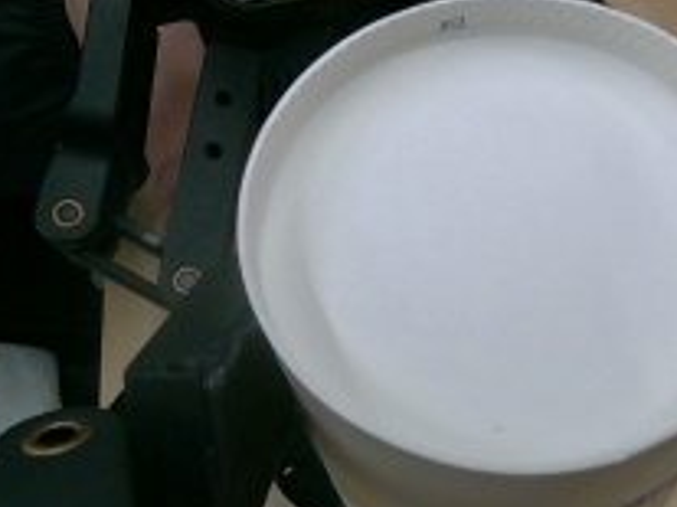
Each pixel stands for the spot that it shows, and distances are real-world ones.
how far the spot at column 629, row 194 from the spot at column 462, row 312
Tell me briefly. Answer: I get 2.3 centimeters.
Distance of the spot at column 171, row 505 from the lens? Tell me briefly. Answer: Around 7.5 centimeters.
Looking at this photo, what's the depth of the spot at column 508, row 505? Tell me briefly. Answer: Maybe 6.6 centimeters.
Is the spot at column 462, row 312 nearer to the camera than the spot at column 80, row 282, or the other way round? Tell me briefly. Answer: That would be the spot at column 462, row 312.
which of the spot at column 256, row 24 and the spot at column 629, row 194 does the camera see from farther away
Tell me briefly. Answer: The spot at column 256, row 24 is further.
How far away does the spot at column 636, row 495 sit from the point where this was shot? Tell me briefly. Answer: It's roughly 6.9 centimeters from the lens.
